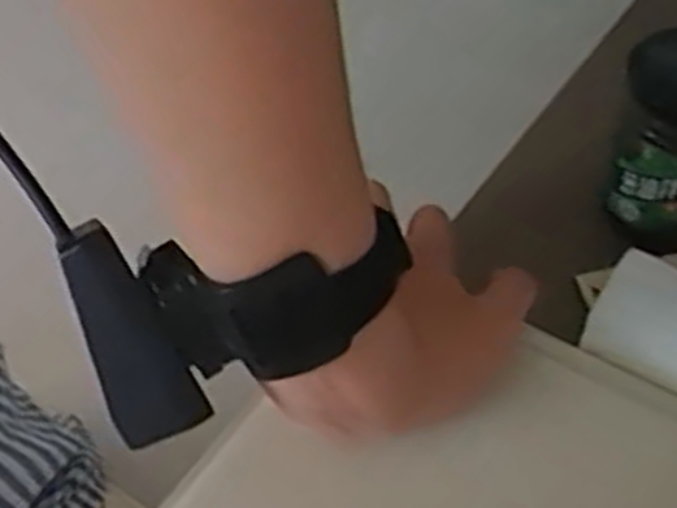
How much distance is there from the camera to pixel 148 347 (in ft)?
0.978

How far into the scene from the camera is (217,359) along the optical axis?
1.019 ft

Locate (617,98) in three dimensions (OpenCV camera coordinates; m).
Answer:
(0.118, -0.066, 0.408)

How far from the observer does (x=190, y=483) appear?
0.314 m

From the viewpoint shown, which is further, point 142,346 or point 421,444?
point 421,444

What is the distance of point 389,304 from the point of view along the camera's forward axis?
0.976 feet

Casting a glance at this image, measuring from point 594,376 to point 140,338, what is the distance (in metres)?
0.176

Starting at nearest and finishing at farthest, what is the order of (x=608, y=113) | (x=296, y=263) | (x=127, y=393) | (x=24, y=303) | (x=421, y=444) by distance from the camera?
1. (x=296, y=263)
2. (x=127, y=393)
3. (x=421, y=444)
4. (x=608, y=113)
5. (x=24, y=303)

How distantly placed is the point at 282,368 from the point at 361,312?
0.029 meters

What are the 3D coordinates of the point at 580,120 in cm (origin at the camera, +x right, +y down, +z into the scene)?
(11.0, -6.1, 43.9)

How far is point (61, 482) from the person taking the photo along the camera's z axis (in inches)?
28.73

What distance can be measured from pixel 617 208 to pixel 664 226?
0.022m

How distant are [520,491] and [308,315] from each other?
0.121m

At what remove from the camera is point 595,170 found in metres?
0.445

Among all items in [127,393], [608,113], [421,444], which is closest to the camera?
[127,393]

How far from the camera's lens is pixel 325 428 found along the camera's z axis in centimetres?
32.7

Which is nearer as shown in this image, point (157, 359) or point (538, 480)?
point (157, 359)

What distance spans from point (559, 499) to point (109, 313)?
0.173m

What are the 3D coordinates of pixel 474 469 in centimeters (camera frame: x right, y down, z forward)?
(5.0, 7.8, 34.8)

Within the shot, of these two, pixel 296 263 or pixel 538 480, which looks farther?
pixel 538 480

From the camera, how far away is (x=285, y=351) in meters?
0.285

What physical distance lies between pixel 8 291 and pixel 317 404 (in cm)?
82.2

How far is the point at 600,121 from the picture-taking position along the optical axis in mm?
424
